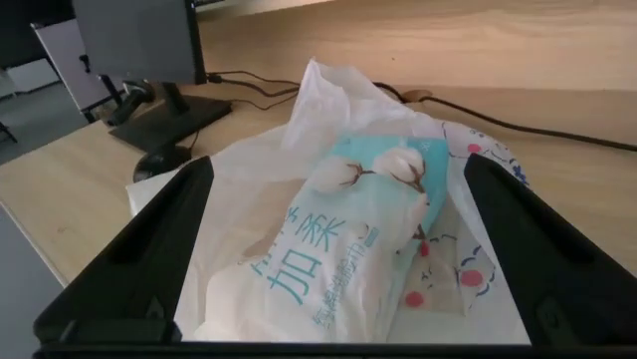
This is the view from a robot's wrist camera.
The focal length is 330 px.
Prompt: hey which is further back, the pack at (347, 239) or the spot at pixel (416, 25)
Response: the spot at pixel (416, 25)

Prompt: Camera distance of the spot at pixel (362, 177)?
Response: ~23.1 cm

Prompt: Estimate the camera's range to the spot at pixel (180, 105).
Response: ~64.7 cm

Prompt: I want to know how far the spot at pixel (103, 310) is from the camera.
Response: ~6.5 cm

Prompt: Quick one: depth of the spot at pixel (184, 176)?
Response: ~10.3 cm

